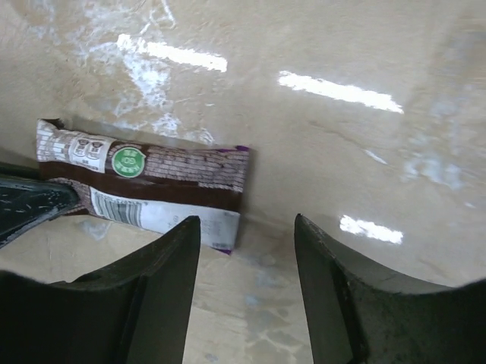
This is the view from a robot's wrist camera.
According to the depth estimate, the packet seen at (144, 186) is 15.5 cm from the camera.
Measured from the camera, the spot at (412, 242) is 16.0 cm away.
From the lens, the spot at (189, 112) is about 16.5 cm away.
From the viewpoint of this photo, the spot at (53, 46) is 17.0 cm away.
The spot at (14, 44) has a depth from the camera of 17.3 cm.
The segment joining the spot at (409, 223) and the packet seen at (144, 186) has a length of 14.1 cm.
